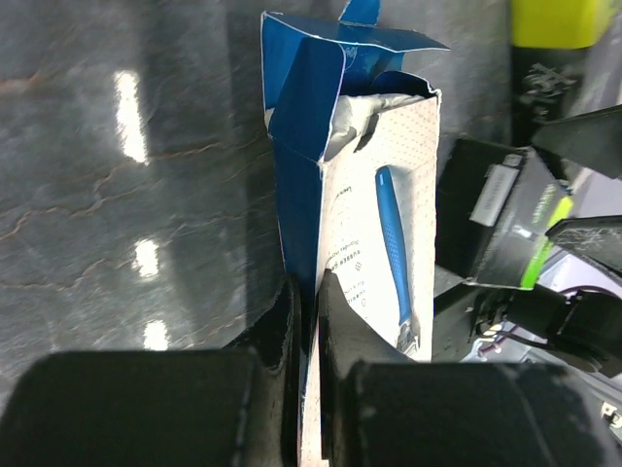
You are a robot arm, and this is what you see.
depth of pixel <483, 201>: 0.26 metres
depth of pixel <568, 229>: 0.18 metres
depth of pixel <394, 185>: 0.17 metres
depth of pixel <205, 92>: 0.14 metres
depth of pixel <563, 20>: 0.24 metres
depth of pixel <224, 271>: 0.18 metres
